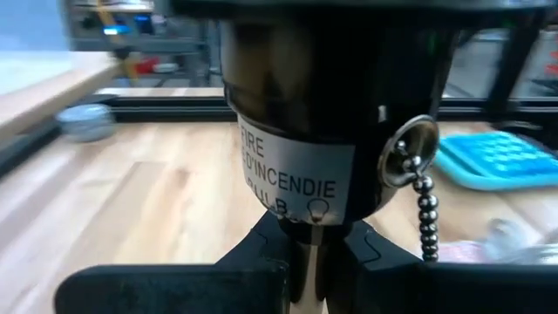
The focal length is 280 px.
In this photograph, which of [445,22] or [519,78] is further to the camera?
[519,78]

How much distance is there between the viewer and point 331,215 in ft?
0.205

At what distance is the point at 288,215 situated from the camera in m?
0.065

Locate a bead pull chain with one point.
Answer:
[426,209]

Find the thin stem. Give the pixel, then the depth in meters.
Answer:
(311, 255), 0.073 meters

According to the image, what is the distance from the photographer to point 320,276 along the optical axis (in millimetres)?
77

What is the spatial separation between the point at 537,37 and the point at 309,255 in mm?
507

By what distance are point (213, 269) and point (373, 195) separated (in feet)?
0.131

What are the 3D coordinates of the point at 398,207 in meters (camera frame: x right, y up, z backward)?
(0.114, -0.046, -0.273)

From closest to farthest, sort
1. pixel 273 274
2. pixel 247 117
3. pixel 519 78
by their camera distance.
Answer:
pixel 273 274, pixel 247 117, pixel 519 78

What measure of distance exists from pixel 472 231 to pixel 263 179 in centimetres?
25.5

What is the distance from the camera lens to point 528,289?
0.118 feet

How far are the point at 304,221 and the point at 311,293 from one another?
0.029m

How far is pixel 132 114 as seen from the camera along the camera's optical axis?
0.428 metres

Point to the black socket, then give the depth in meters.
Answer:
(296,131), 0.055 meters

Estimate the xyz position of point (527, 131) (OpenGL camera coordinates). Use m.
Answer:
(0.380, 0.043, -0.430)

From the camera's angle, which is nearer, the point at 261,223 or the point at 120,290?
the point at 120,290

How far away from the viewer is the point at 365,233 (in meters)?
0.072

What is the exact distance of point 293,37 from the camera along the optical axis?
46mm

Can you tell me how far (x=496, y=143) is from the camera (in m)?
0.329
